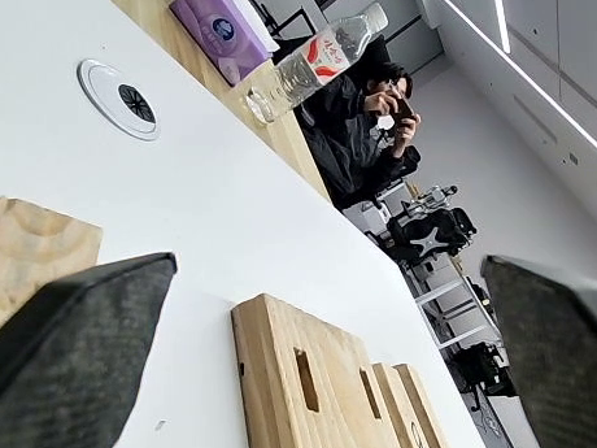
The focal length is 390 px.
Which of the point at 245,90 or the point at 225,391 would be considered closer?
the point at 225,391

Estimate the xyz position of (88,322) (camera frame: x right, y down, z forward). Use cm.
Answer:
(-3.2, 1.5, 6.3)

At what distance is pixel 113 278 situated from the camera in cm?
7.0

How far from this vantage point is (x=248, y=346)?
233 mm

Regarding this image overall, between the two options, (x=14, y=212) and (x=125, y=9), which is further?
(x=125, y=9)

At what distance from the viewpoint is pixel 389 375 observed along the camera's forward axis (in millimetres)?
362

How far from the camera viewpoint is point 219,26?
1.773ft

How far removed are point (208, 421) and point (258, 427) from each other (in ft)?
0.093

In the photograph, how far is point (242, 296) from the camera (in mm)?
279

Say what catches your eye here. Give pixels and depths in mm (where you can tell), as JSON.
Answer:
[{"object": "water bottle", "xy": [313, 61]}, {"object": "tissue box", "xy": [222, 22], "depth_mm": 539}]

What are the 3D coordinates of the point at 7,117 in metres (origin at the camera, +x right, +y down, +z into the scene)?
(-0.135, -0.050, 0.191)

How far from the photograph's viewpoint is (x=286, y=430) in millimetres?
199

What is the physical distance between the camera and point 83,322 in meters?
0.062

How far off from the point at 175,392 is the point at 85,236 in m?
0.082

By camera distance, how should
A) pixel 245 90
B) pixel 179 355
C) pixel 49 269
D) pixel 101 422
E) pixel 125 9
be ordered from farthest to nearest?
1. pixel 245 90
2. pixel 125 9
3. pixel 179 355
4. pixel 49 269
5. pixel 101 422

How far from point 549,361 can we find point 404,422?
315 mm

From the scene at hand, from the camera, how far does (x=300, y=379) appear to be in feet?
0.790

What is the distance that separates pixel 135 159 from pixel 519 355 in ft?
0.809
